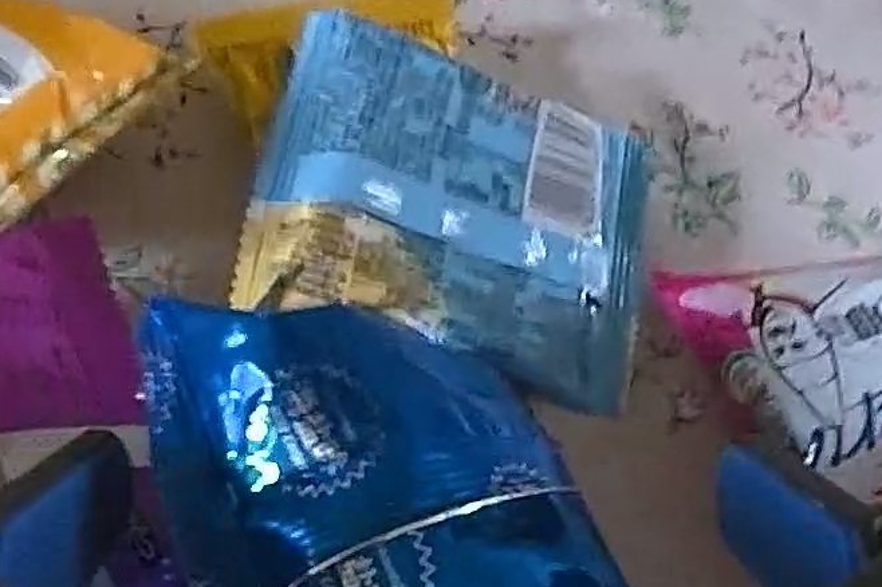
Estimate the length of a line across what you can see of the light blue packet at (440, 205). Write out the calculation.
Real span: about 8.7 cm
Opposite edges: (261, 149), (640, 268)
Span in pixels = sqrt((640 - 261)^2 + (268 - 149)^2) = 397 px
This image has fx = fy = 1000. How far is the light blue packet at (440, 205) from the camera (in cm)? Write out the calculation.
Depth = focal length * real span / span in pixels = 1000 * 8.7 / 397 = 21.9 cm
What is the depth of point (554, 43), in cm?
28.3
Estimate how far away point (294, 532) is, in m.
0.12
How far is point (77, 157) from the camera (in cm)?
18.8
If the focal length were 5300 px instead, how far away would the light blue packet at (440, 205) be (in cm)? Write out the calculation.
Depth = focal length * real span / span in pixels = 5300 * 8.7 / 397 = 116.1 cm
